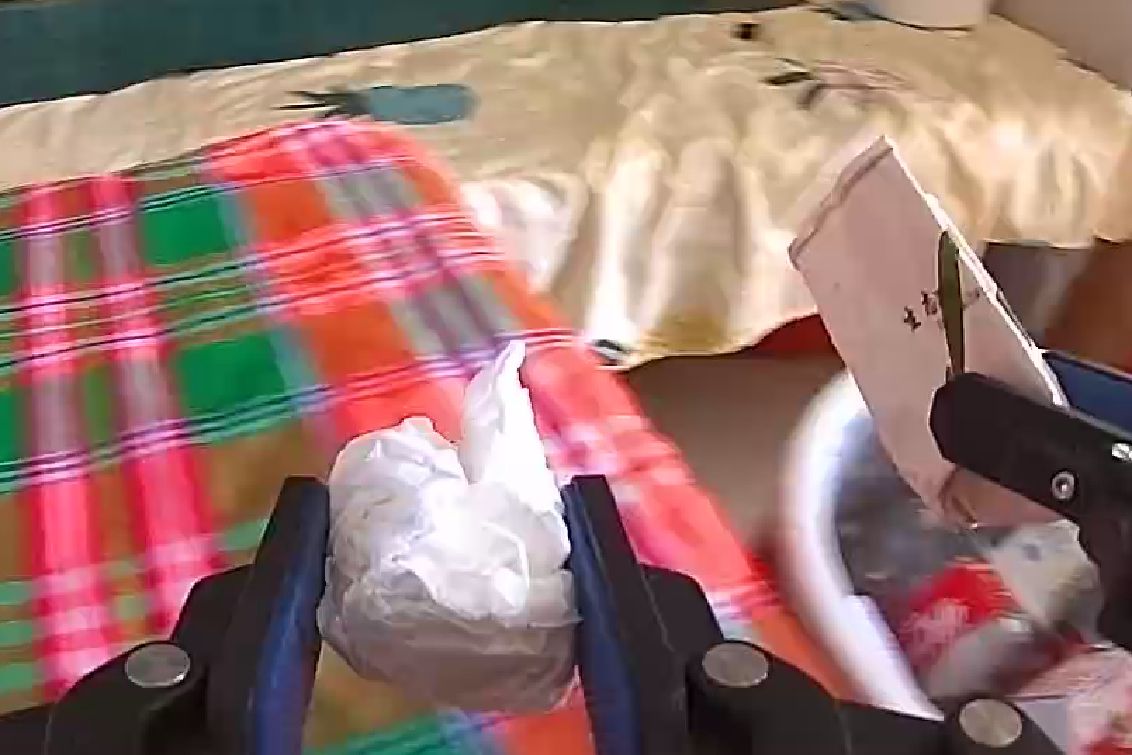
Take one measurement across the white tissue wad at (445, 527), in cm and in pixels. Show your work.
Physical size ≈ 2.9 cm
Opposite edges: (332, 527), (566, 527)
Size in pixels = 566 - 332 = 234 px
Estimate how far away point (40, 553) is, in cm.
25.1
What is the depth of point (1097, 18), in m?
0.901
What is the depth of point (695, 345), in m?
0.741
